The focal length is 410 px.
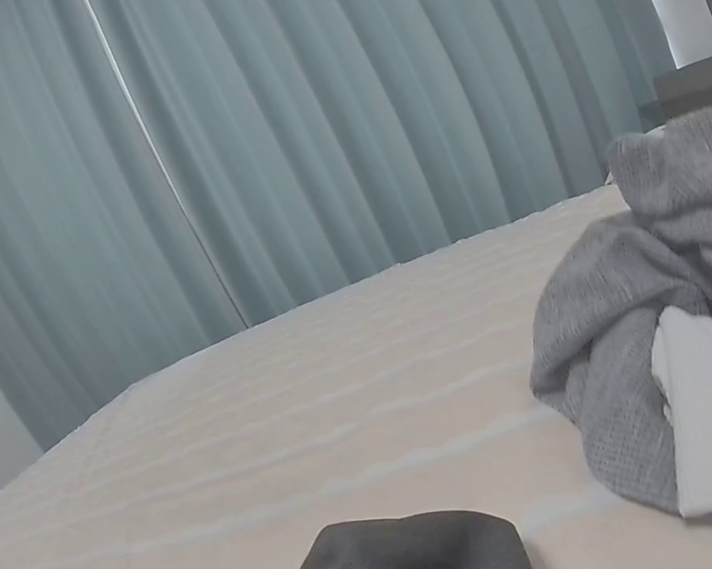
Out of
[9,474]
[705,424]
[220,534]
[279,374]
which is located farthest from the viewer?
[9,474]

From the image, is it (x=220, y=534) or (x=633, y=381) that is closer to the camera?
(x=633, y=381)

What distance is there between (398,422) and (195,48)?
1505 mm

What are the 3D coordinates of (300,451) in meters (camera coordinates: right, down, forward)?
(-0.044, 0.126, 0.294)

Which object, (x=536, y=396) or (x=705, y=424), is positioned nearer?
(x=705, y=424)

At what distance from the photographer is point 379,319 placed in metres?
0.573

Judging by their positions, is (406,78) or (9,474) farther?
(9,474)

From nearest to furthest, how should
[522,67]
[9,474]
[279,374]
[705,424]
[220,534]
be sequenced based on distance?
[705,424]
[220,534]
[279,374]
[522,67]
[9,474]

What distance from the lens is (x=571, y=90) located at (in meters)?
1.235

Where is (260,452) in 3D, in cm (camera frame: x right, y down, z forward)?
(-8.3, 13.9, 32.3)

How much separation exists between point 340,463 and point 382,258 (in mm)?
1146

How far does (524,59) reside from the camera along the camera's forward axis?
4.064 ft

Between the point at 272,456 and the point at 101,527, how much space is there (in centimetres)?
20.1

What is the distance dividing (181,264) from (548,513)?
1539 mm

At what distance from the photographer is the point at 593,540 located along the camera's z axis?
12.0cm

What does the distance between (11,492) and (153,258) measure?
39.20 inches

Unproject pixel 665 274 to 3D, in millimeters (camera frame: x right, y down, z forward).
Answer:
(149, -13, 173)

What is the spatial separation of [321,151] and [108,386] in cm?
137.9

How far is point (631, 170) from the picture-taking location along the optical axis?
203 mm

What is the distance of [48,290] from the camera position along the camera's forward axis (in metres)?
1.631

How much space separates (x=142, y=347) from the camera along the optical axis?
5.244 ft

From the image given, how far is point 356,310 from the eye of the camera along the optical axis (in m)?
0.700

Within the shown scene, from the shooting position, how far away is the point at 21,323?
1.703 m
